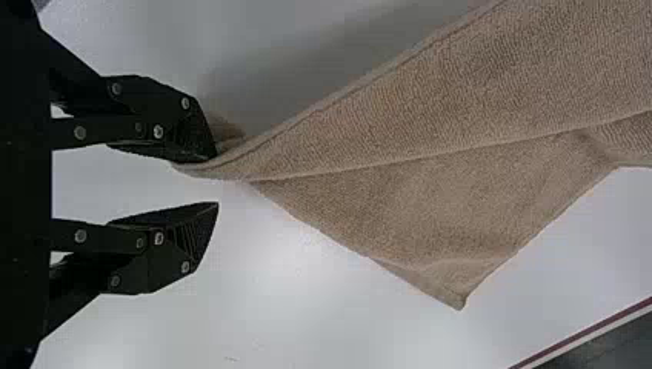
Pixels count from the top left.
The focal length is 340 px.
What's the camera depth reading for the surface at (349,39)? [centimetres]
19.8 centimetres
Distance of the surface at (182,42) from the lens? [centimetres]
18.4 centimetres
between the surface at (523,289) and the surface at (223,119) which is further from camera
the surface at (523,289)
Say which is nearer to the lens: the surface at (538,279) or the surface at (595,63).
the surface at (595,63)
Find the distance between the surface at (277,29) and the camera. [centimetres]
18.9 centimetres
